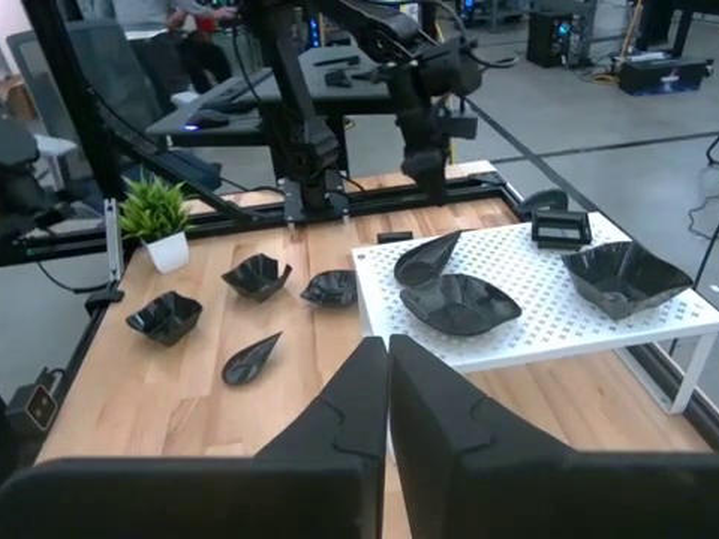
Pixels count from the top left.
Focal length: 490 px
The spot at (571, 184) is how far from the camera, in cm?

Looking through the camera, the spot at (571, 184) is about 280.3 cm away.

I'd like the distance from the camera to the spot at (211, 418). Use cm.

The z-distance from the camera to the spot at (211, 418) is 57.1 cm.

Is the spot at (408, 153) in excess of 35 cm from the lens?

yes

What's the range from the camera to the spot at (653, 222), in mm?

The camera sees the spot at (653, 222) at a depth of 2402 mm.

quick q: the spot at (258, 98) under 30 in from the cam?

no

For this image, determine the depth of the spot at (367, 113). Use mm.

Measured from the camera, the spot at (367, 113) is 1188 mm away.

